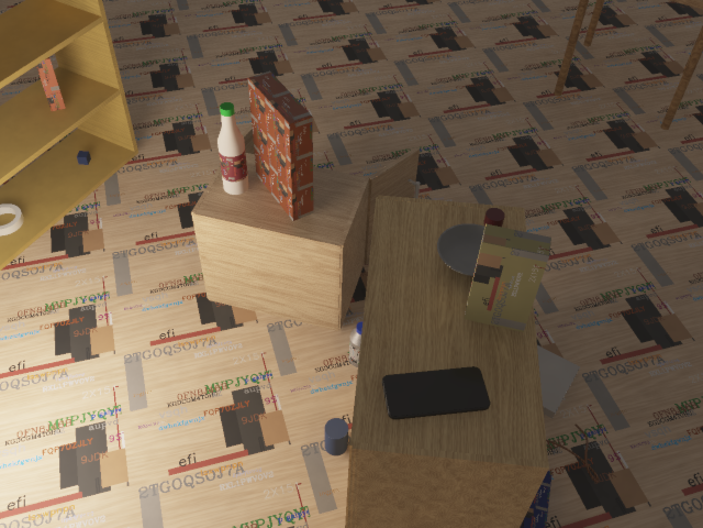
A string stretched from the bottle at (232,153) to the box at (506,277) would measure 3ft.
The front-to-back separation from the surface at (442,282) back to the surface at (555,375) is 2ft.
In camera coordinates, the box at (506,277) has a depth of 3ft.
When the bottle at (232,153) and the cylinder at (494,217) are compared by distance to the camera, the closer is the cylinder.
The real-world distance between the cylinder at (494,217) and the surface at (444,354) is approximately 1ft.
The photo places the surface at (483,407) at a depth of 3ft.
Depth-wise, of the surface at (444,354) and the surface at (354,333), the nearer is the surface at (444,354).
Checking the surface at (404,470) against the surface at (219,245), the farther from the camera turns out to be the surface at (219,245).
